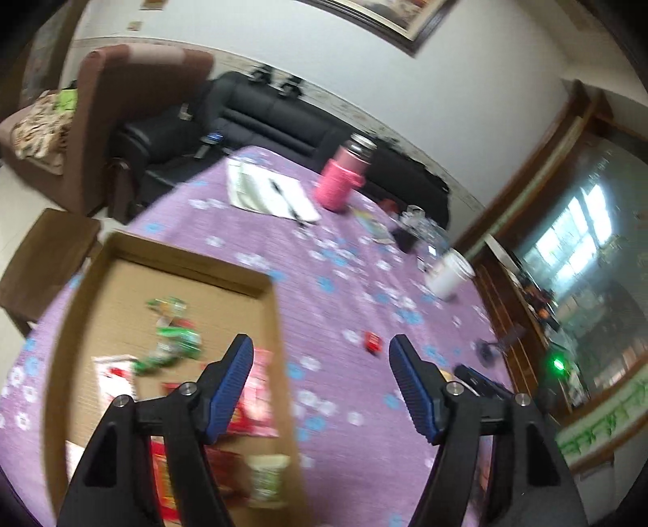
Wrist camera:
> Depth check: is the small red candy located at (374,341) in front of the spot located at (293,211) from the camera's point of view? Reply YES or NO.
YES.
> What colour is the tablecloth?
Purple, with small flowers
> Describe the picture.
Two robot grippers reach over a table with a flowered cloth, holding a shallow cardboard box of snack packets, a bottle and papers, with a sofa and an armchair behind.
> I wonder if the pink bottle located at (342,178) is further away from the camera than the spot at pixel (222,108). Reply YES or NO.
NO.
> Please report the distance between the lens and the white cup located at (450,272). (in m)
0.529 m.
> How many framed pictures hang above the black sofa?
There is one framed picture above the sofa.
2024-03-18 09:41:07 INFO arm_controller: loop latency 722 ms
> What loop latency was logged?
722 ms
